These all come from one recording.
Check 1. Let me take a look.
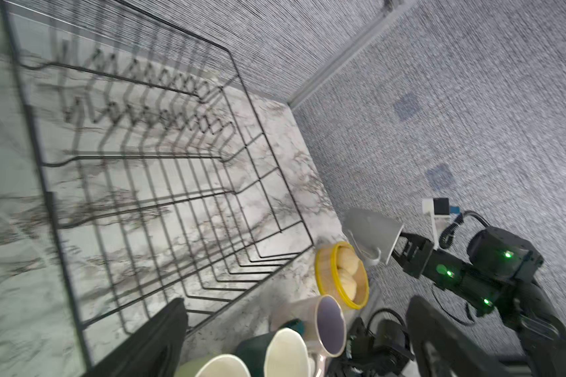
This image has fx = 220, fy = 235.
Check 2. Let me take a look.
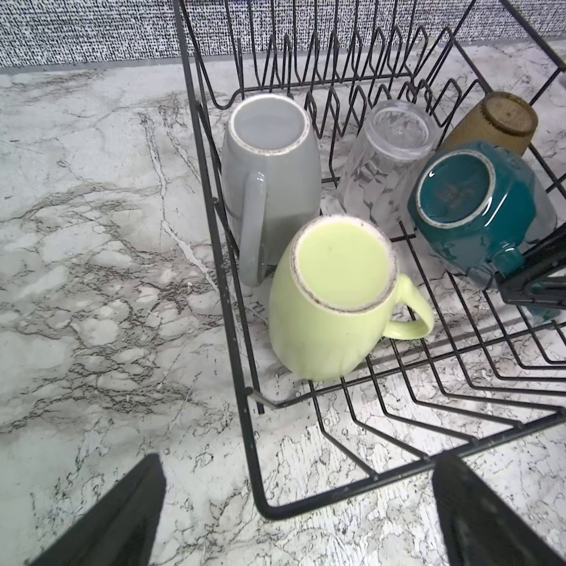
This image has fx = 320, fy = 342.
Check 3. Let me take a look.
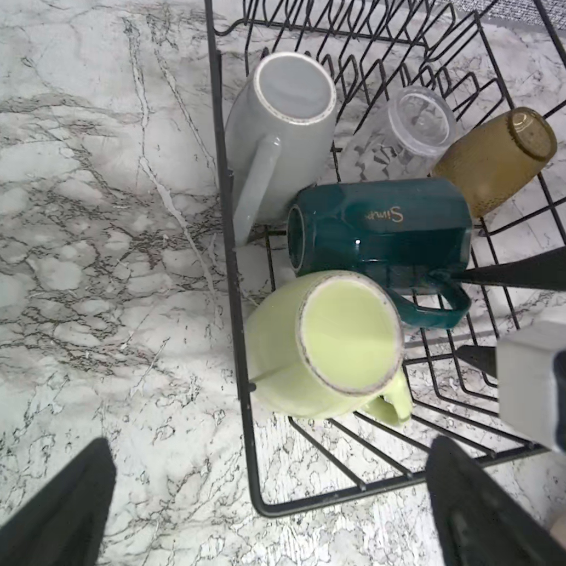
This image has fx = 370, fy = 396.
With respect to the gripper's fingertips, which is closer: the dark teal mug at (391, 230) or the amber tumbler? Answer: dark teal mug
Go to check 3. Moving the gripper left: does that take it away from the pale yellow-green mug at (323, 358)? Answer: yes
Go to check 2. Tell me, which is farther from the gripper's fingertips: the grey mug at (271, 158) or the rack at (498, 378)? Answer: rack
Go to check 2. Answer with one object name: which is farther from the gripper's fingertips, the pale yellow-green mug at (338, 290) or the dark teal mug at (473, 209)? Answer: dark teal mug
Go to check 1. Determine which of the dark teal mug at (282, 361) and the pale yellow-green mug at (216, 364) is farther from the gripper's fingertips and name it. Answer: dark teal mug
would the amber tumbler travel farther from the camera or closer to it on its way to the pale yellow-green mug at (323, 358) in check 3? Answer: closer
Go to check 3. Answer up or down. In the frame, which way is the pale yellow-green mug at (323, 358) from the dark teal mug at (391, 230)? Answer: down
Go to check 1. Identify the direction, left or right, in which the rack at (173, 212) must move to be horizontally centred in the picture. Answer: right
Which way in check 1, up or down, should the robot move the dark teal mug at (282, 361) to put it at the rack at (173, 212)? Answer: up
